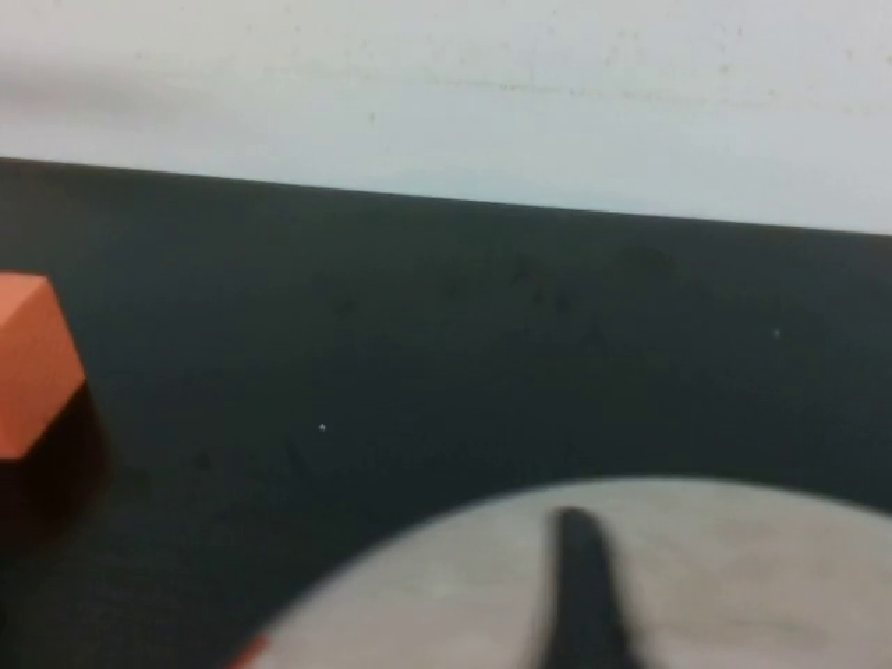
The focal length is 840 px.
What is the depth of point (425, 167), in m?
0.348
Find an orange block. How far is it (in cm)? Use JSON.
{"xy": [42, 372], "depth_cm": 23.6}
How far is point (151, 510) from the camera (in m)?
0.203
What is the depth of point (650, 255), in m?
0.295
